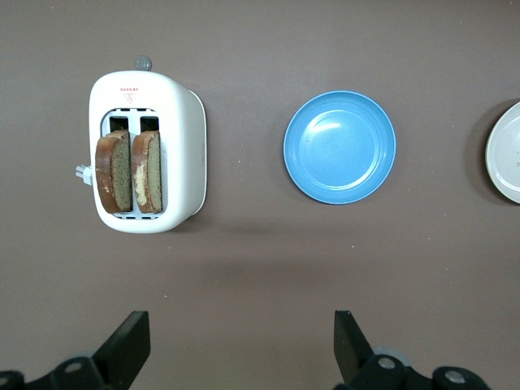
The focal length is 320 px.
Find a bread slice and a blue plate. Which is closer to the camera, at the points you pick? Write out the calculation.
Bread slice: at (112, 149), depth ~ 37.7 cm
Blue plate: at (340, 136), depth ~ 56.2 cm
Depths: 37.7 < 56.2
Answer: bread slice
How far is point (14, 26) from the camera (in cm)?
54.7
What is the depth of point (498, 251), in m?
0.60
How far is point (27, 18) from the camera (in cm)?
54.5
